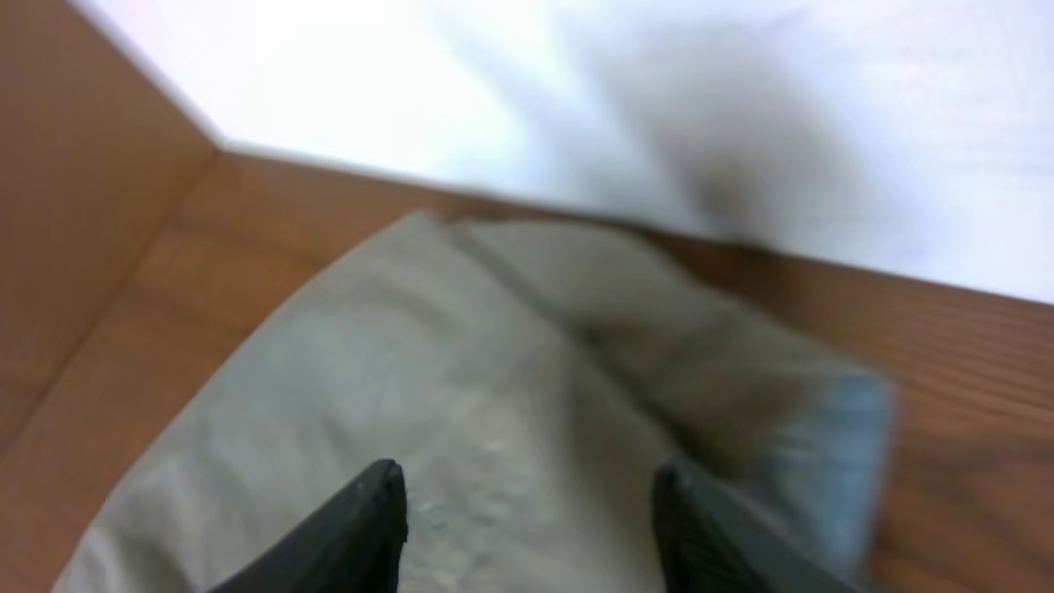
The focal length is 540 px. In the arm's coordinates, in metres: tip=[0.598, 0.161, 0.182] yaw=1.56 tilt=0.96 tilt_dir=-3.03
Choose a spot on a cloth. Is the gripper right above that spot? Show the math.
Cloth: pixel (506, 354)
Spot straight below the gripper: (582, 538)
Offset right in the picture ≈ -0.031 m
Offset up in the picture ≈ 0.075 m
Picture right, in the arm's axes = (cos(yaw), sin(yaw)) = (cos(1.56), sin(1.56)) = (0.011, 1.000)
Picture up, in the arm's axes = (-sin(yaw), cos(yaw)) = (-1.000, 0.011)
Move = offset right × picture right + offset up × picture up = -0.031 × (0.011, 1.000) + 0.075 × (-1.000, 0.011) = (-0.075, -0.030) m
Goal = tip + move = (0.598, 0.161) + (-0.075, -0.030) = (0.523, 0.131) m
Length of the move = √((-0.075)² + (-0.030)²) = 0.081 m
Lined up (within 0.02 m)? 0.081 ≥ 0.02, so no
